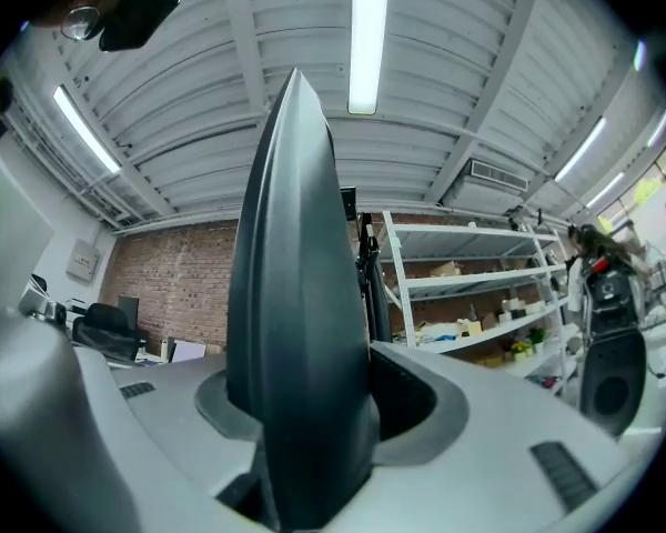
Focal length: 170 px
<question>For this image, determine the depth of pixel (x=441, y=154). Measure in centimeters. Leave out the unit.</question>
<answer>156.6</answer>
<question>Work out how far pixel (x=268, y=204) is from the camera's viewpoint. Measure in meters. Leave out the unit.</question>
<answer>0.068</answer>
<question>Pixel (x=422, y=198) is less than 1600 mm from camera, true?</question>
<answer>no</answer>
